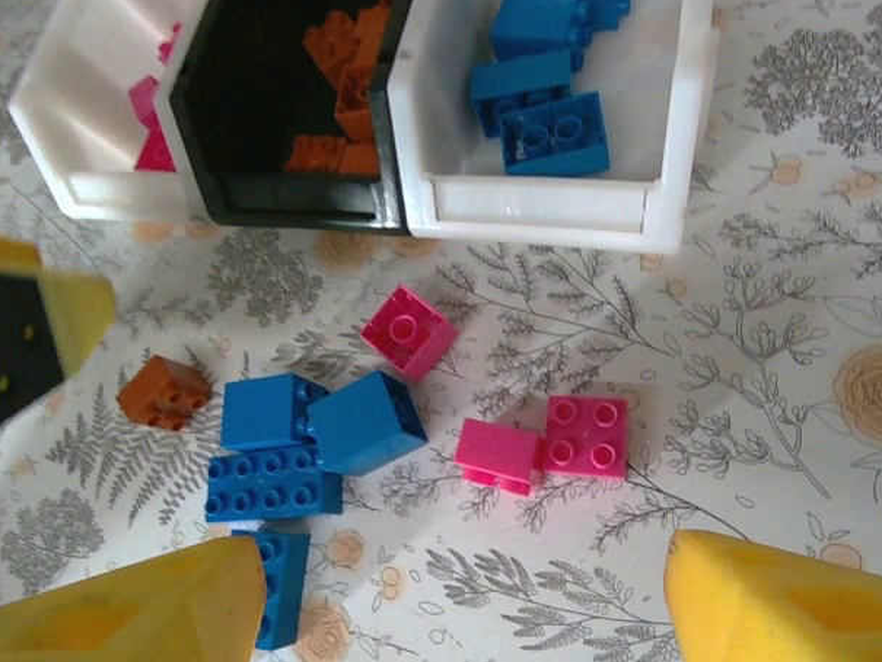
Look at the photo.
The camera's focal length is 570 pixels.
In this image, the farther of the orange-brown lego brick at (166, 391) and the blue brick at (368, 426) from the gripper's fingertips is the orange-brown lego brick.
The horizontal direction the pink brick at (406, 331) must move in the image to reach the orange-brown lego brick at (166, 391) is left.
